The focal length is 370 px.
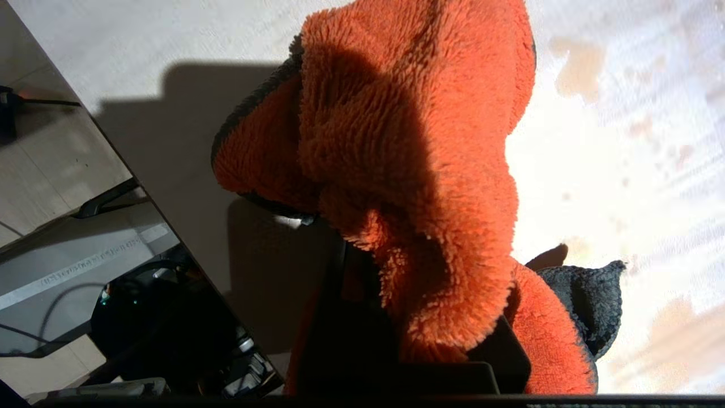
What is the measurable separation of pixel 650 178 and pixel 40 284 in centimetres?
72.2

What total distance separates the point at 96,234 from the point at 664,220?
2.125 feet

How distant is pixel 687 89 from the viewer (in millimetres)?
132

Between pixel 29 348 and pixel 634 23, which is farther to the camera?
pixel 29 348

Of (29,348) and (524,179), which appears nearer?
(524,179)

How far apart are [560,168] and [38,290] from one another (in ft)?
2.30

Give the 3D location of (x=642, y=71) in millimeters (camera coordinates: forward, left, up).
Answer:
(129, -99, 47)

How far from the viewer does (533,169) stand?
0.13 metres

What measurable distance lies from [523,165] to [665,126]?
5.6 centimetres

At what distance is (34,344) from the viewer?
555mm

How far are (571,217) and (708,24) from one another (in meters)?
0.08

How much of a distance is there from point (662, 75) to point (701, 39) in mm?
19

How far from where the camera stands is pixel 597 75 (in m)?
0.13

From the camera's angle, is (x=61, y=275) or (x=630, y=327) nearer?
(x=630, y=327)

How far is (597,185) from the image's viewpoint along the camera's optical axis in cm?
13.2

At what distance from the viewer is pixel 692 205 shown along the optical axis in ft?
0.45

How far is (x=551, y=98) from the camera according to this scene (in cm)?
12.6

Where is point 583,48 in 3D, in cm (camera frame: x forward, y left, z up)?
(12.5, -7.6, 5.4)

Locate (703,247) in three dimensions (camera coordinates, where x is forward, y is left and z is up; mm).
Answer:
(141, -132, -17)

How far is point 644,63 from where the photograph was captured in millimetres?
129

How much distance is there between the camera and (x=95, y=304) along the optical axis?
22.04 inches
